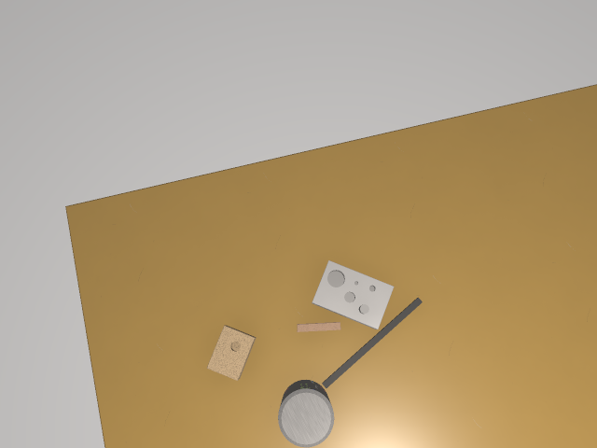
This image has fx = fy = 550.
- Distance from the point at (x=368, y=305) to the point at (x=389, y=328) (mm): 46 millimeters
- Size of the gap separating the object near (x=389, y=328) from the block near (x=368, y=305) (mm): 5 millimeters
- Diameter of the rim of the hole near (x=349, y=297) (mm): 15 millimeters
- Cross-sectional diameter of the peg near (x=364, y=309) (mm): 12 millimeters
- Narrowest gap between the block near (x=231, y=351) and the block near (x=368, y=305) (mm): 92 millimeters
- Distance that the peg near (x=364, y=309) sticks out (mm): 16 millimeters
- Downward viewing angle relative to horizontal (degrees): 79 deg
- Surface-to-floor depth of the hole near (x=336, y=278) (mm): 15 millimeters
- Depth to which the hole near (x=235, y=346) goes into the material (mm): 10 millimeters
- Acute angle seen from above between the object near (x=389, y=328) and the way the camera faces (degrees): 51 deg
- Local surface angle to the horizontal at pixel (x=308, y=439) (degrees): 1 deg
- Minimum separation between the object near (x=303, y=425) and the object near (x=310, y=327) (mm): 65 millimeters
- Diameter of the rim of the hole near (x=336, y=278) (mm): 24 millimeters
